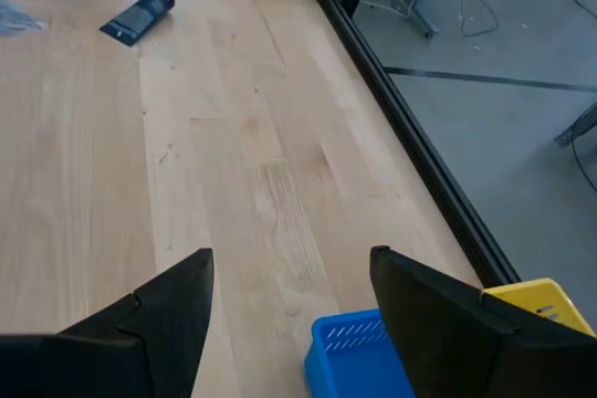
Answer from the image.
**Question:** To get the blue bin at column 352, row 363 to the yellow bin at column 538, row 296, which way does it have to go in the frame: down or up?
**Answer:** up

**Question:** which way does the yellow bin at column 538, row 296 need to move to get to the blue bin at column 352, row 363? left or right?
**Answer:** left

**Question:** Would advancing the gripper 30 centimeters along its pointing direction carry the fingertips beyond the point level with the yellow bin at column 538, row 296?
**Answer:** yes

